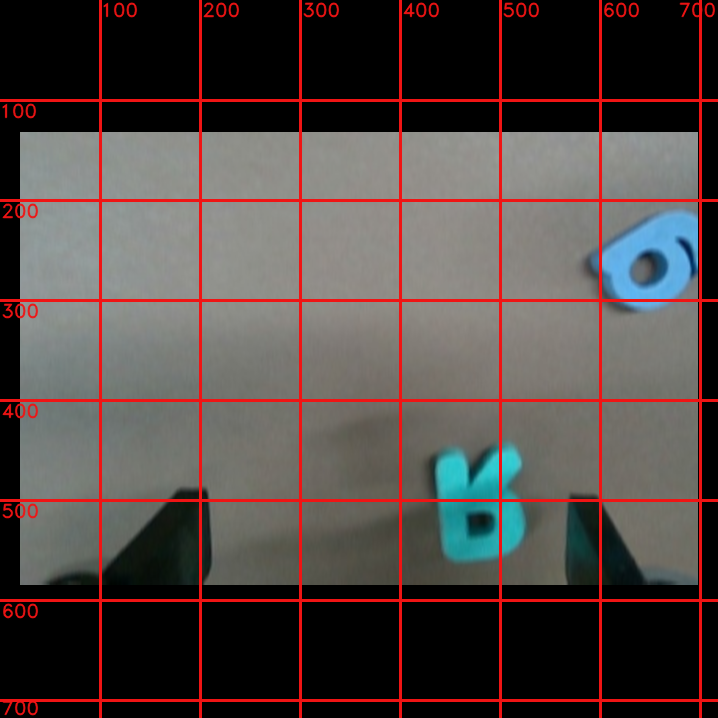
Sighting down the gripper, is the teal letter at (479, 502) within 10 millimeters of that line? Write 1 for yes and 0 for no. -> 0
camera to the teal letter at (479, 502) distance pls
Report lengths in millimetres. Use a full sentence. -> Along the camera's viewing axis, the teal letter at (479, 502) is 181 millimeters out.
